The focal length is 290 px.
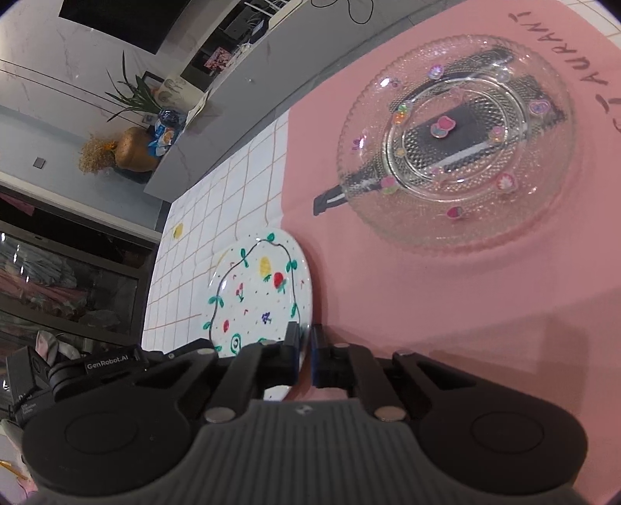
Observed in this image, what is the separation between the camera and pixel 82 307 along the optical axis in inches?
78.76

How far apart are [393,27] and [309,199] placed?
110.3 cm

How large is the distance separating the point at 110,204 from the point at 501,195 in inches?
94.73

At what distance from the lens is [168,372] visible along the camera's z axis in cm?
7.4

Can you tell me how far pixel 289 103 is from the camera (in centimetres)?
119.7

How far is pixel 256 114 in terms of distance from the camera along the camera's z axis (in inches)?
51.83

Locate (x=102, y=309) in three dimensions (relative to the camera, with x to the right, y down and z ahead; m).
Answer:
(-1.836, 0.436, 2.134)

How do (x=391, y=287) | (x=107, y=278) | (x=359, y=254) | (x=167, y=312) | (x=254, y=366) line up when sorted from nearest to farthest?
1. (x=254, y=366)
2. (x=391, y=287)
3. (x=359, y=254)
4. (x=167, y=312)
5. (x=107, y=278)

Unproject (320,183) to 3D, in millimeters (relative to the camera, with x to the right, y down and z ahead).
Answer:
(11, -58, 210)

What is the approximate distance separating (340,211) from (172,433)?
163mm

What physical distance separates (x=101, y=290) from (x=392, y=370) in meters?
2.792

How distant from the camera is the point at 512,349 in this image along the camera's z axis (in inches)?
3.60

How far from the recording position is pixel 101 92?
49.24 inches

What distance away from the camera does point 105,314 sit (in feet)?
6.994

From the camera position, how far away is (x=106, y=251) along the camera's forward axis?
2131mm

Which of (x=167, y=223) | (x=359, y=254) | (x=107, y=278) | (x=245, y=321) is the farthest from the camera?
(x=107, y=278)

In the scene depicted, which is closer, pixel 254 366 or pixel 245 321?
pixel 254 366

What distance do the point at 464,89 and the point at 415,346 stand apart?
151 mm

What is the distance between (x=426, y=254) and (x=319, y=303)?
0.237 ft

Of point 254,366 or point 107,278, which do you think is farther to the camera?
point 107,278

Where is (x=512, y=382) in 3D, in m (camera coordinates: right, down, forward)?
(0.082, 0.048, 0.087)

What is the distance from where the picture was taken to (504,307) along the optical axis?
0.325 ft

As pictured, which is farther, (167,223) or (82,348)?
(82,348)
